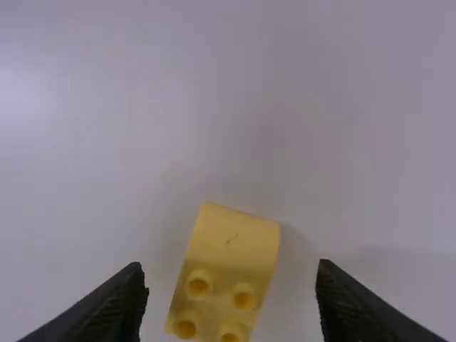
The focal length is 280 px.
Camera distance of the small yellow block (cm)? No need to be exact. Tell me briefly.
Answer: Roughly 9 cm from the viewpoint.
